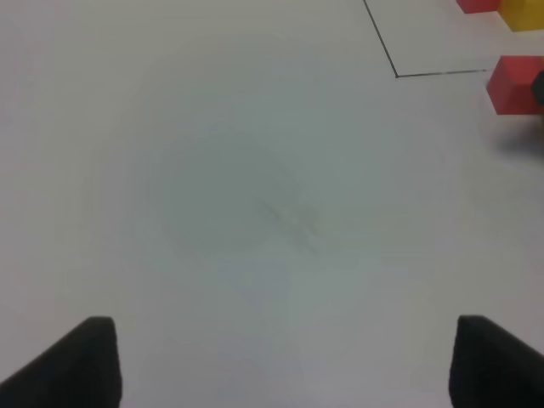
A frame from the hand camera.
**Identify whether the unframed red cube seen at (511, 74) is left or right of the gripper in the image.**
Right, I think.

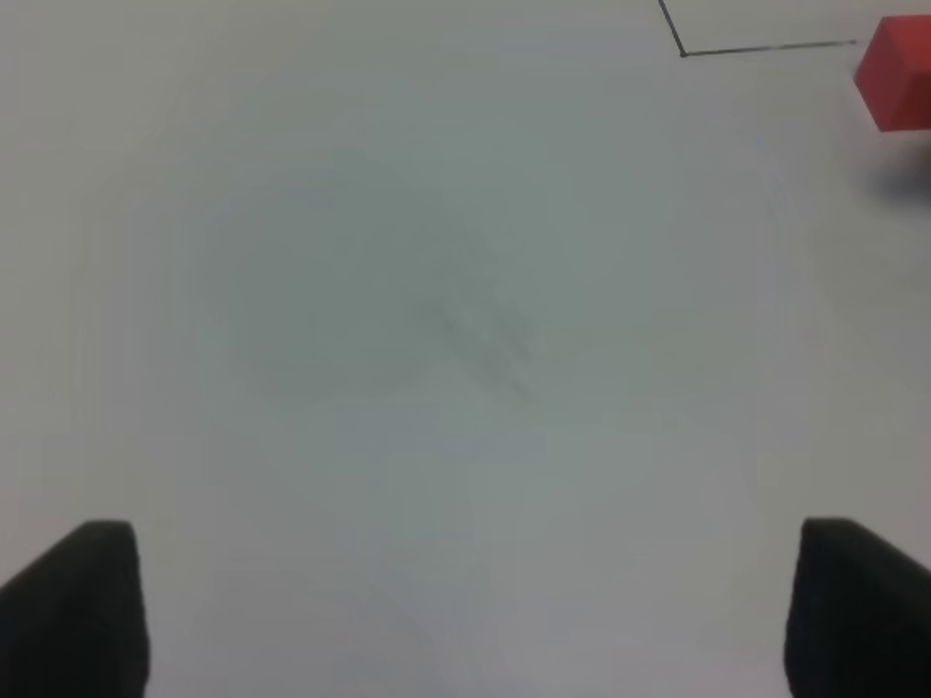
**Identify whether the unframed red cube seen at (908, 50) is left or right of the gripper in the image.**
Right, I think.

